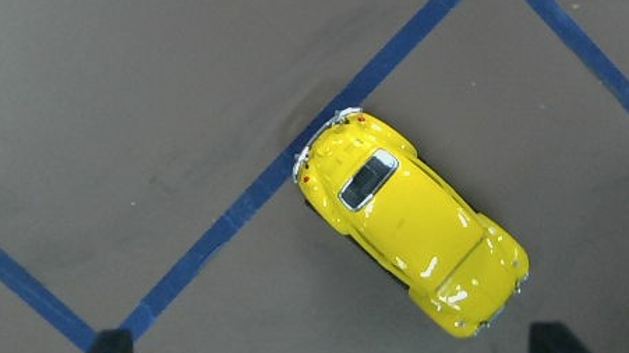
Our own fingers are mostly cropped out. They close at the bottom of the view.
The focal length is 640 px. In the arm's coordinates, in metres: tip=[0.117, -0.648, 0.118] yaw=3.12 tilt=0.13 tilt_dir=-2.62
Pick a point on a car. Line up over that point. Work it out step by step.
Car: pixel (357, 172)
Going straight down, the gripper lands at: (277, 236)
Error right in the picture ≈ 0.028 m
Error up in the picture ≈ 0.031 m
Picture right, in the arm's axes = (cos(yaw), sin(yaw)) = (cos(3.12), sin(3.12)) = (-1.000, 0.022)
Picture up, in the arm's axes = (-sin(yaw), cos(yaw)) = (-0.022, -1.000)
Move = error right × picture right + error up × picture up = 0.028 × (-1.000, 0.022) + 0.031 × (-0.022, -1.000) = (-0.029, -0.030) m
New position = tip + move = (0.117, -0.648) + (-0.029, -0.030) = (0.088, -0.678) m
Distance to move = √((-0.029)² + (-0.030)²) = 0.042 m
Lined up to begin with (within 0.02 m)? 0.042 ≥ 0.02, so no
